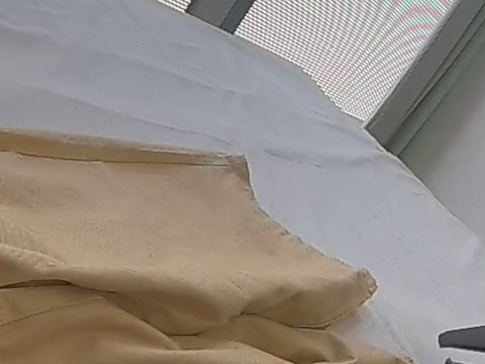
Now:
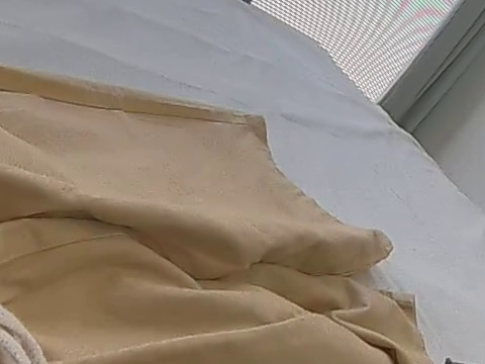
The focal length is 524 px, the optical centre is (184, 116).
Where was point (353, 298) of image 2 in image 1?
[336, 350]
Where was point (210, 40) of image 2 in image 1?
[193, 77]
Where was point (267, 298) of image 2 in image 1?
[246, 354]
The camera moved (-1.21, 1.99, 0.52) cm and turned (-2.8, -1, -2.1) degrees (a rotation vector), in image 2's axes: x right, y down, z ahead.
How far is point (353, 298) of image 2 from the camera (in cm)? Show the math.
In image 1: (336, 350)
Lens distortion: too large to triangulate
Estimated depth ≈ 39.4 cm
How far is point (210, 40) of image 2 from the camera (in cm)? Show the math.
In image 1: (193, 77)
Lens distortion: small
Corrected for the turn = (193, 77) rotated by (2.8, 1, 2.1) degrees = (204, 52)
Parallax in y = 52 - 40 = 12 px
Pixels from centre = 52 - 116 = -64 px
Depth = (focal length * move down - pixels from centre * move ahead) / parallax = (524 * 1.99 - (-64) * 0.52) / 12 = (1042.76 - (-33.28)) / 12 = 1076.04 / 12 = 89.7 cm
